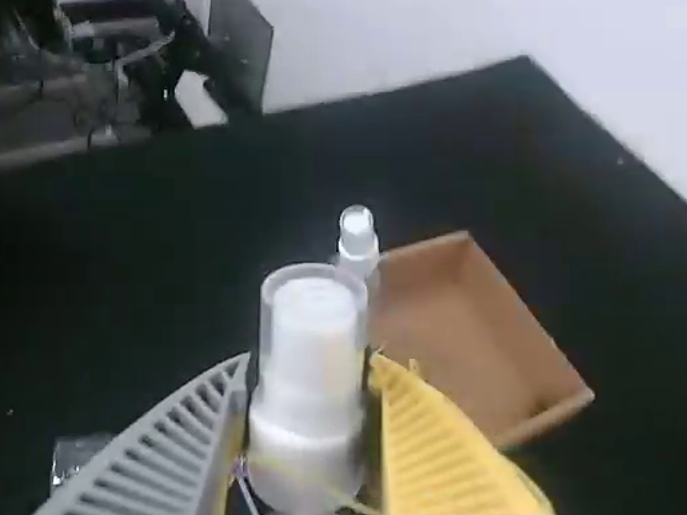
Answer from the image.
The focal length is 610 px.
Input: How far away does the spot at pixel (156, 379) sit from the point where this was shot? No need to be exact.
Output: around 42cm
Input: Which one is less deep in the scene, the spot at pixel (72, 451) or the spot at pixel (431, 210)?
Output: the spot at pixel (72, 451)
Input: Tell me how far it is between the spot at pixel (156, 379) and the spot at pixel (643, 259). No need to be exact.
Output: around 46cm
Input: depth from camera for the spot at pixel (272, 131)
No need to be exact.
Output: around 62cm
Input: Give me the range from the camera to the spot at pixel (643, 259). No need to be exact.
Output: around 60cm
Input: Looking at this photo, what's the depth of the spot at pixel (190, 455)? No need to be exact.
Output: around 9cm
